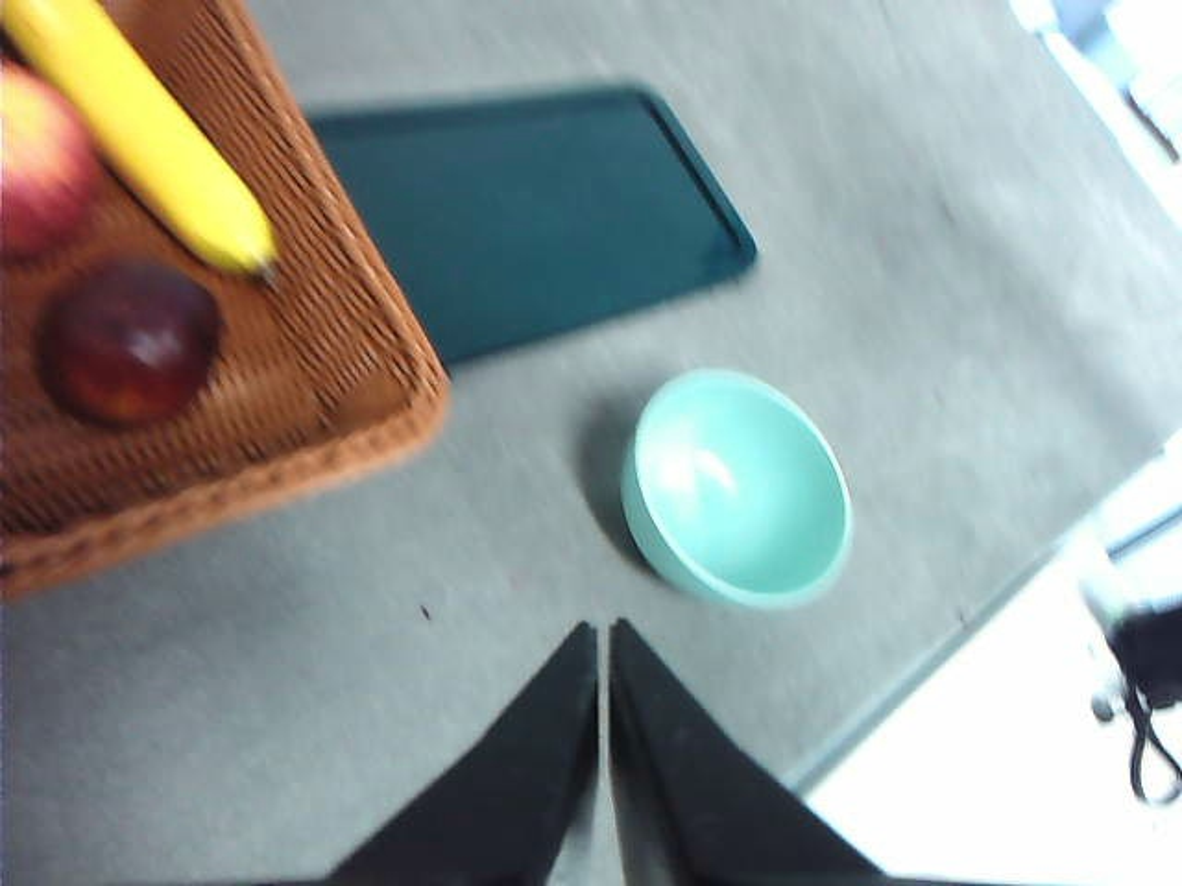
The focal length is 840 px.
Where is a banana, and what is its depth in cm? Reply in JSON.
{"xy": [67, 37], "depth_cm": 33.7}
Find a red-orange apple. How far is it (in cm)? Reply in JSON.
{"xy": [50, 165], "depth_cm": 30.5}
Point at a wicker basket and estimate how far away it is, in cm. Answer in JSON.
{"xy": [325, 388], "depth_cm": 37.4}
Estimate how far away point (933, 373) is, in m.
0.593
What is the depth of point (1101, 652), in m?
0.542
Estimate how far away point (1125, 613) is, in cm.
56.7
